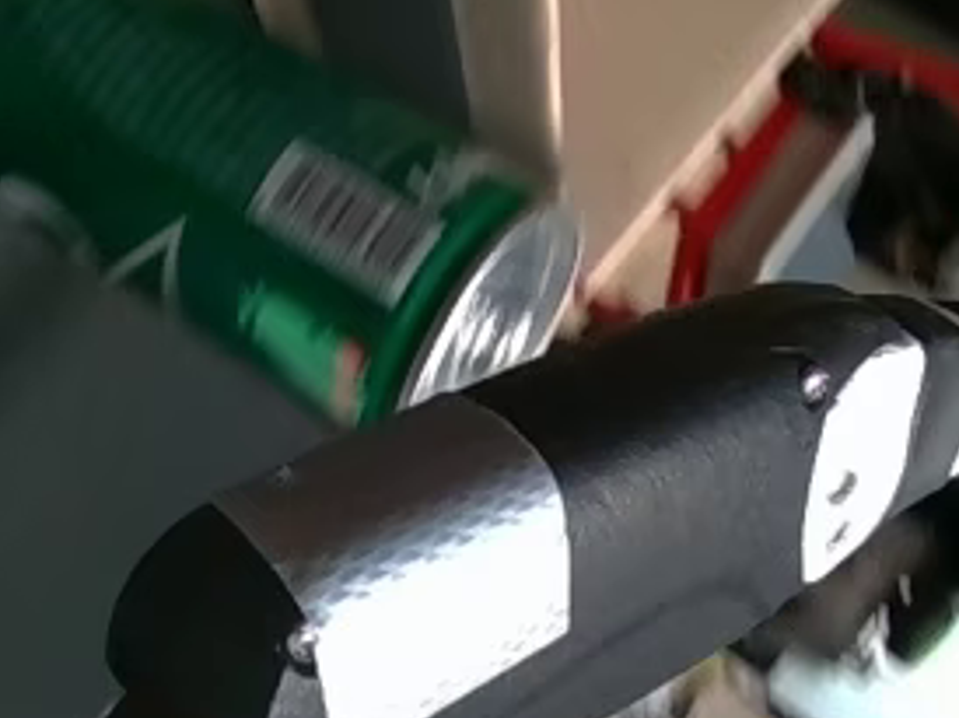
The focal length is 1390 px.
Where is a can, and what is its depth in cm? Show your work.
Pixel: (330, 232)
Opposite edges: (116, 282), (257, 32)
Size in the image = √((257 - 116)² + (282 - 32)²) = 287 px
Real size ≈ 4.8 cm
Depth = focal length × real size / size in the image = 1390 × 4.8 / 287 = 23.2 cm
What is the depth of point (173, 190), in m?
0.221
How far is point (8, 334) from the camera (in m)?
0.332
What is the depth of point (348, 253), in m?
0.213
